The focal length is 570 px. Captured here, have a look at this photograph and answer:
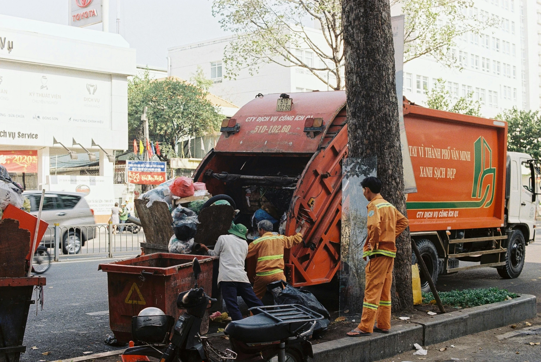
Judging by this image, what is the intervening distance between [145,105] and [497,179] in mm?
23862

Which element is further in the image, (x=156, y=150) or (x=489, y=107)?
(x=489, y=107)

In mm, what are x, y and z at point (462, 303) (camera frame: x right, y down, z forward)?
(2255, 1433, 6637)

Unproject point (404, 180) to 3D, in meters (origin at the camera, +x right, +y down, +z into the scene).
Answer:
(1.58, -0.01, 6.70)

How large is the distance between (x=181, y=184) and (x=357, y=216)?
7.19 ft

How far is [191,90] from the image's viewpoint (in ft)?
107

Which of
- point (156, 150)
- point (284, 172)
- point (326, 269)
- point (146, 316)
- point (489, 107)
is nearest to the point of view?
point (146, 316)

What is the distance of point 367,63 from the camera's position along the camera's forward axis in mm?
5941

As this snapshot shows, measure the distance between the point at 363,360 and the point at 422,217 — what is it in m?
3.58

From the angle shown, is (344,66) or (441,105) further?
(441,105)

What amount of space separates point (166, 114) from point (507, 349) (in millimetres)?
27652

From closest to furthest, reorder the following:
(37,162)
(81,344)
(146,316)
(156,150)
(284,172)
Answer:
(146,316)
(81,344)
(284,172)
(37,162)
(156,150)

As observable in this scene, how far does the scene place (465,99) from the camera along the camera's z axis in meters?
31.8

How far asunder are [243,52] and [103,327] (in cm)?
1634

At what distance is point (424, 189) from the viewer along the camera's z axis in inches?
324

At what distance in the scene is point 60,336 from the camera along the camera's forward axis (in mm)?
5965

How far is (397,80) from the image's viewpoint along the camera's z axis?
6.68 m

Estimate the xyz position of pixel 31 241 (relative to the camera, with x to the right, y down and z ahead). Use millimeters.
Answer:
(-1915, 489, 4535)

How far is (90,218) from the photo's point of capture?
15328 mm

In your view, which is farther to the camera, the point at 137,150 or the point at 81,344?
the point at 137,150

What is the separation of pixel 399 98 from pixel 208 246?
9.42 ft

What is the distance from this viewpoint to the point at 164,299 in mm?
4742

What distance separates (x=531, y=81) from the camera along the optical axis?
63.4 m
